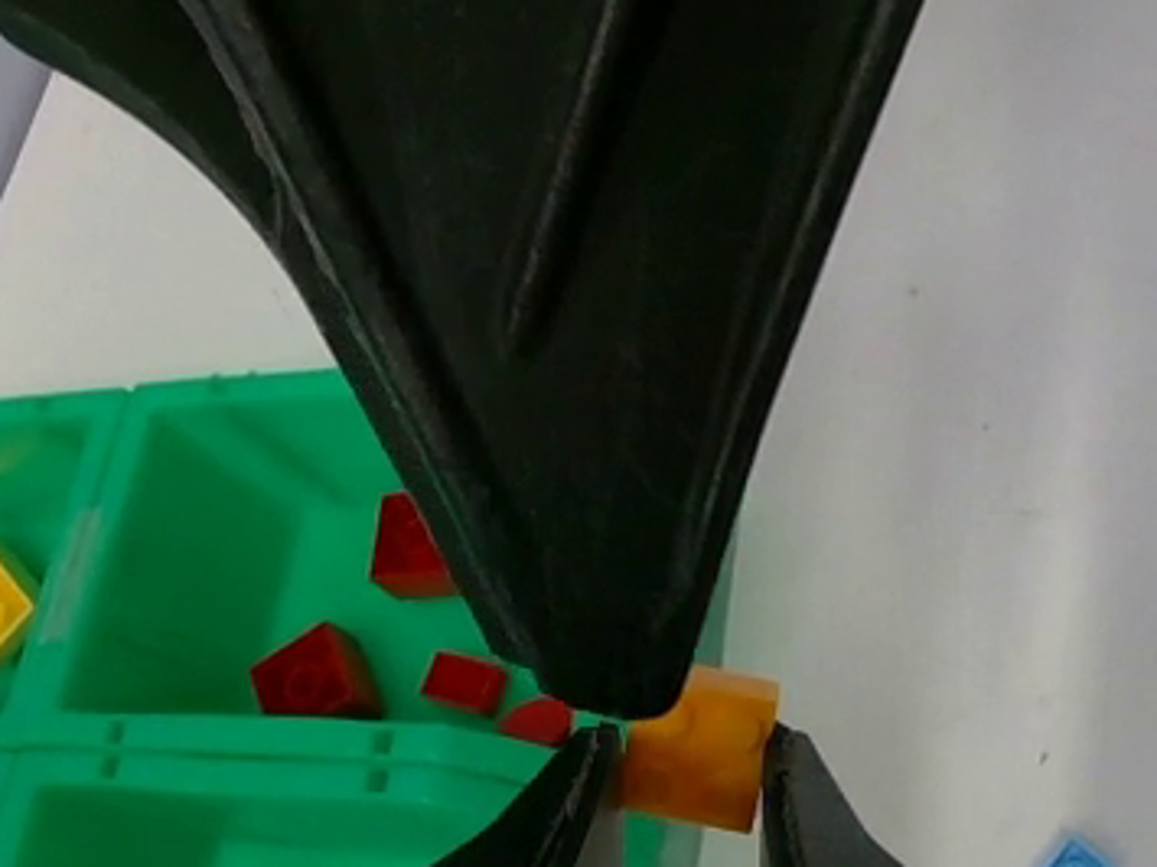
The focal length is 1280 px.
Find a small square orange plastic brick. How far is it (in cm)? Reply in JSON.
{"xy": [692, 761], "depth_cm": 14.3}
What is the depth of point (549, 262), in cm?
11.1
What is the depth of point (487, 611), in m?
0.120
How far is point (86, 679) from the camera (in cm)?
37.8
